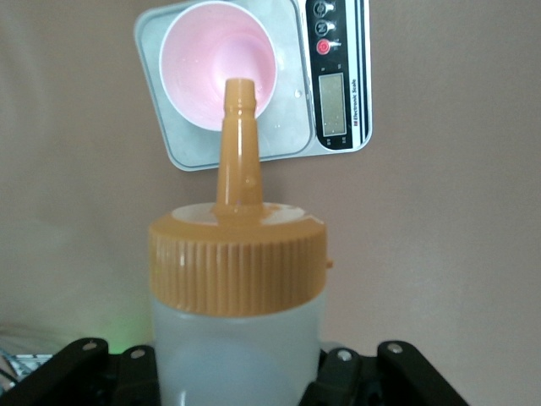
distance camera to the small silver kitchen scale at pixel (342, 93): 293mm
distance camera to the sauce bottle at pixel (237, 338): 75mm
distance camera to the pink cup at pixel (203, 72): 263mm
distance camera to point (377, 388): 95mm
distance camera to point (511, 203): 331mm
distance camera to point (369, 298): 399mm
